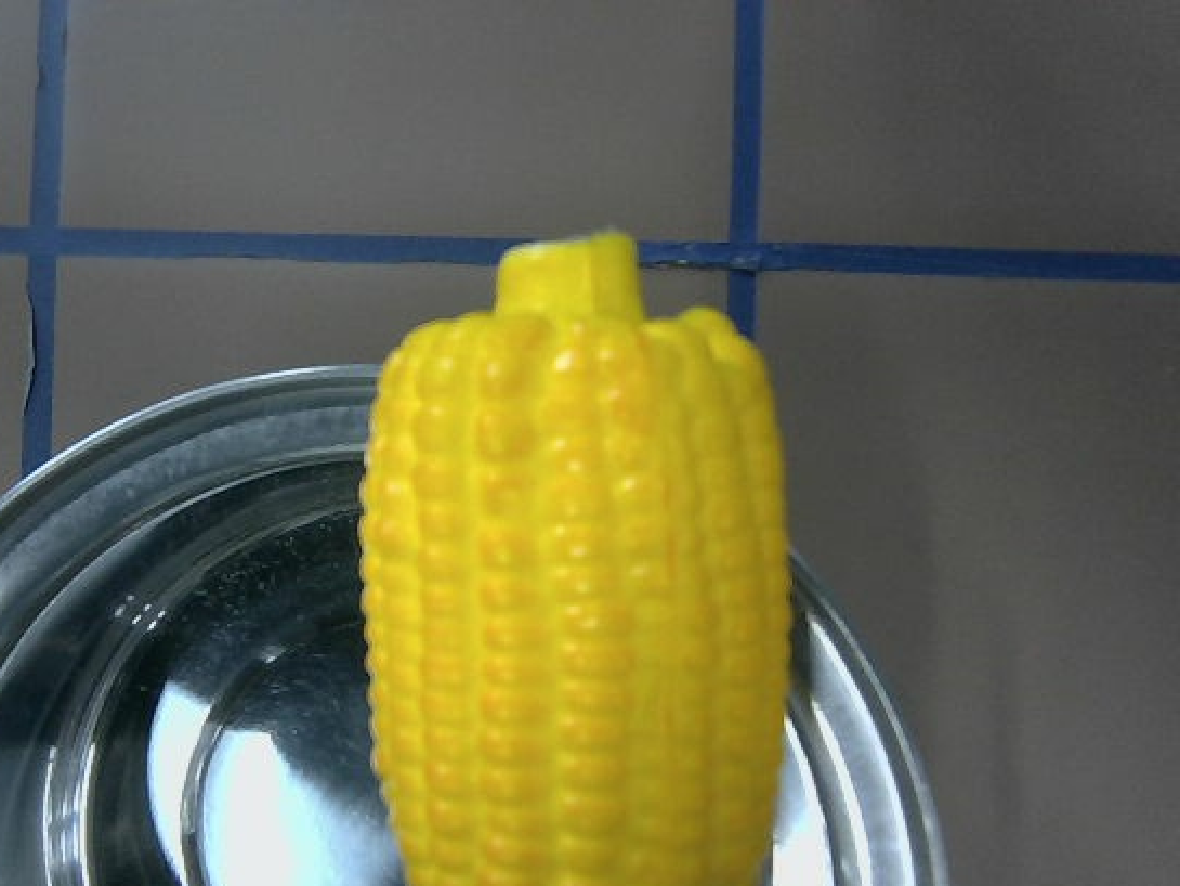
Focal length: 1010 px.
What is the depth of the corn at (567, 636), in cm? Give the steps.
True span ~ 5.2 cm
Edges: (366, 636), (787, 636)
Span in pixels = 787 - 366 = 421 px
Depth = focal length * true span / span in pixels = 1010 * 5.2 / 421 = 12.5 cm
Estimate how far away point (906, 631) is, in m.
0.35
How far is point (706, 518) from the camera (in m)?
0.12
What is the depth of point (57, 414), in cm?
34.7
